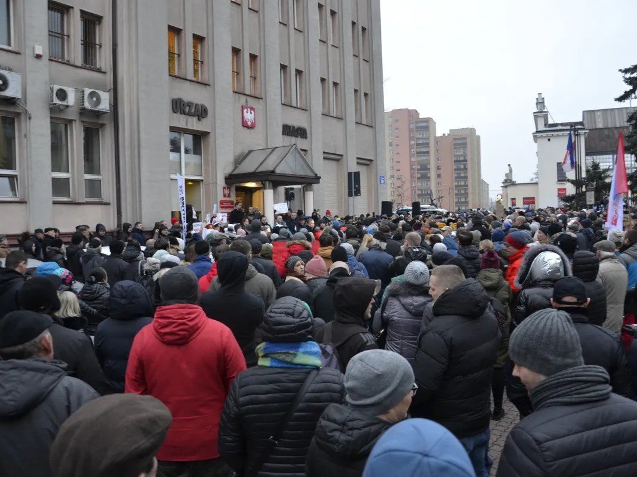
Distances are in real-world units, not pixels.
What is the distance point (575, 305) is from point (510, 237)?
12.9ft

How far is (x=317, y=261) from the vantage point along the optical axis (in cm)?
695

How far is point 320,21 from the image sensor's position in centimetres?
3175

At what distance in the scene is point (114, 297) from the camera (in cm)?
462

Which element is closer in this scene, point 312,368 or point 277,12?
point 312,368

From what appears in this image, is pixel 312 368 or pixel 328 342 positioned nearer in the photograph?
pixel 312 368

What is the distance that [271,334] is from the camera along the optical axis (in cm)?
324

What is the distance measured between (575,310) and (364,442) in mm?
2397

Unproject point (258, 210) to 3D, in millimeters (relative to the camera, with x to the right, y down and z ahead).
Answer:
(-2277, -1050, 20504)

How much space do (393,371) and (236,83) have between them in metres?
24.9

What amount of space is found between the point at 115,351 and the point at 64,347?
623 millimetres

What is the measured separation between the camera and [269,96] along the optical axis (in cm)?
2676

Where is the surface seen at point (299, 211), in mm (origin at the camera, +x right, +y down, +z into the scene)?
(-833, -1189, 23694)

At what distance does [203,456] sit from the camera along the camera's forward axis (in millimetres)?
3842

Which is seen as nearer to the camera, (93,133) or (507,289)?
(507,289)

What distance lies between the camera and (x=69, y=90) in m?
17.7

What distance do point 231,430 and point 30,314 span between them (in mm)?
1334

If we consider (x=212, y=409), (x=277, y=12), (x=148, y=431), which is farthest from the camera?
(x=277, y=12)

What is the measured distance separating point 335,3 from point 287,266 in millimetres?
29484

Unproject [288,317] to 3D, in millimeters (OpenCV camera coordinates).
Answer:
(-180, 477, 3270)

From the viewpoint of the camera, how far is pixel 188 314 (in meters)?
3.80

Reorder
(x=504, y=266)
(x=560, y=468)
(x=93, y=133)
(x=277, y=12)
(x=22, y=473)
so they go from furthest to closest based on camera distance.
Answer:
1. (x=277, y=12)
2. (x=93, y=133)
3. (x=504, y=266)
4. (x=22, y=473)
5. (x=560, y=468)

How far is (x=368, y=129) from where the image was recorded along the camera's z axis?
1415 inches
